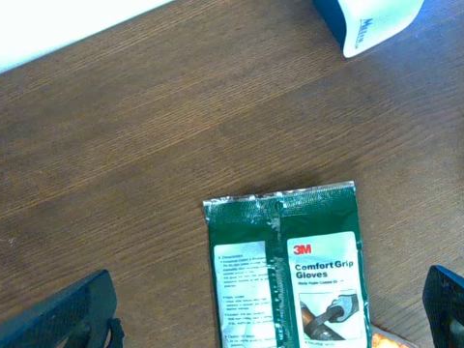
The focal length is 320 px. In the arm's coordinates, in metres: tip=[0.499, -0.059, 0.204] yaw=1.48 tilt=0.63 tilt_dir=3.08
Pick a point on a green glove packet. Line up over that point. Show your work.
Green glove packet: at (285, 265)
Spot straight below the gripper: (274, 248)
Error right in the image: about 0.010 m
Error up in the image: about -0.014 m
Image right, in the arm's axes = (cos(yaw), sin(yaw)) = (cos(1.48), sin(1.48)) = (0.091, 0.996)
Image up, in the arm's axes = (-sin(yaw), cos(yaw)) = (-0.996, 0.091)
Move = error right * image right + error up * image up = 0.010 * (0.091, 0.996) + (-0.014) * (-0.996, 0.091) = (0.015, 0.009) m
Target = tip + move = (0.499, -0.059) + (0.015, 0.009) = (0.514, -0.050) m
Distance to move = sqrt(0.015^2 + 0.009^2) = 0.017 m
Lined up before moving (within 0.02 m)? 0.017 < 0.02, so yes
